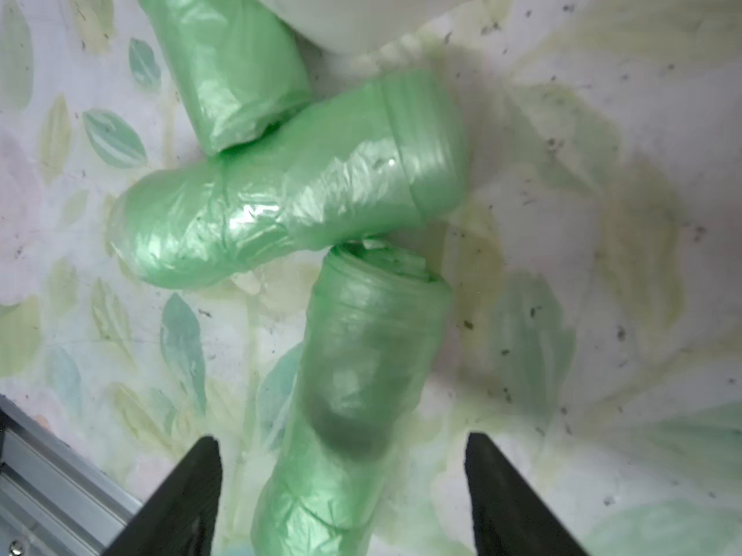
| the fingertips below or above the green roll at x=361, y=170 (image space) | below |
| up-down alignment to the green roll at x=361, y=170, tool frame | 6 centimetres up |
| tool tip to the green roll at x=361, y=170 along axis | 3 centimetres |
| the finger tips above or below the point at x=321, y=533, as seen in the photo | above |
